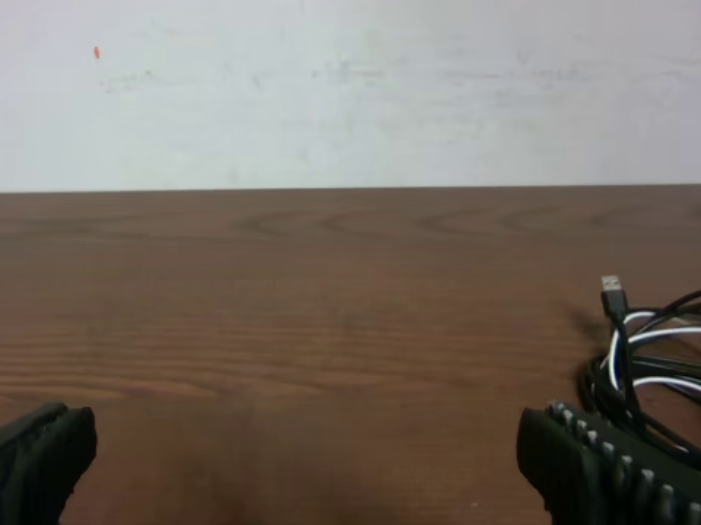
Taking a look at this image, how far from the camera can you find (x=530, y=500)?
0.265 meters

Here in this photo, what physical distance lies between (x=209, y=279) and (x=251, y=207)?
155 millimetres

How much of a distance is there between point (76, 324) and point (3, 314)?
2.70 inches

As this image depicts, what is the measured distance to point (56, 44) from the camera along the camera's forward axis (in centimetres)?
49.8

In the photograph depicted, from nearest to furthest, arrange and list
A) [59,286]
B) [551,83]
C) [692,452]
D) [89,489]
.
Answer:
[89,489] < [692,452] < [59,286] < [551,83]

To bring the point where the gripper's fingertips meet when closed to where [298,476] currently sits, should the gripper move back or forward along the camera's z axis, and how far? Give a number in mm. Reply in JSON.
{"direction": "forward", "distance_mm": 173}

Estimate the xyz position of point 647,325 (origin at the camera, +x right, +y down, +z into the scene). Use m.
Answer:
(0.219, 0.047, 0.368)

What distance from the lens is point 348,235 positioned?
0.513 m

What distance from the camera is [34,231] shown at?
48.9cm

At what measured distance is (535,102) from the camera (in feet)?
1.951

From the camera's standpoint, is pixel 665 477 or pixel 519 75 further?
pixel 519 75

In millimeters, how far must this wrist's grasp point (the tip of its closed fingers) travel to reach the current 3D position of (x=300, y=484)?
192

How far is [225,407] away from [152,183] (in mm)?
385

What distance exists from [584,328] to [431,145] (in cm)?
30.3

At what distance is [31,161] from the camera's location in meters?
0.556

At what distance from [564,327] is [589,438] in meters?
0.344

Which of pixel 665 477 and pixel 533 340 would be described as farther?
pixel 533 340

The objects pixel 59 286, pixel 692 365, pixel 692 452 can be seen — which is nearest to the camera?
pixel 692 452

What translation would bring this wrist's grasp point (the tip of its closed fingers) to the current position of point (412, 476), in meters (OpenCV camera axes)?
(0.044, 0.088, 0.178)

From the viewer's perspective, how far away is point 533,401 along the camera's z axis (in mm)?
327

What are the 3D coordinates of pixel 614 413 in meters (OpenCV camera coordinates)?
(0.160, 0.092, 0.302)

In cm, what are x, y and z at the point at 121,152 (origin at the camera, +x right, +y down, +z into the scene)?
(-28.3, -13.7, 56.4)

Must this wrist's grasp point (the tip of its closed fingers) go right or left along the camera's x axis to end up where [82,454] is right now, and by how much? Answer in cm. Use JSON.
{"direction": "left", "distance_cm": 4.2}

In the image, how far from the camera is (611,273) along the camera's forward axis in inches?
18.57

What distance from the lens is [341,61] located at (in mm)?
543

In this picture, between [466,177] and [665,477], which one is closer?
[665,477]

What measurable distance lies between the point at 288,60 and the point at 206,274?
0.885 feet
